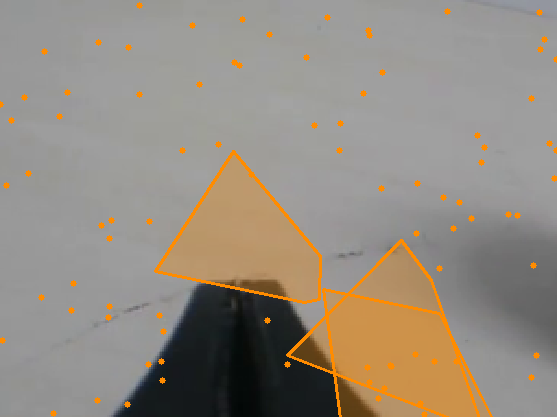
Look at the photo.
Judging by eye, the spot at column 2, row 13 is 510 mm from the camera.
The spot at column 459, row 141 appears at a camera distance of 480 mm.
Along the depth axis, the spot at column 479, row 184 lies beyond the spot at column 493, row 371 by 104 mm.
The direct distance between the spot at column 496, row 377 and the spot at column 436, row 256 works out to 72 mm.
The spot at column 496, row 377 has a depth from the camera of 344 mm.
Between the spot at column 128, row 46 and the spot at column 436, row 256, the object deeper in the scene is the spot at column 128, row 46.
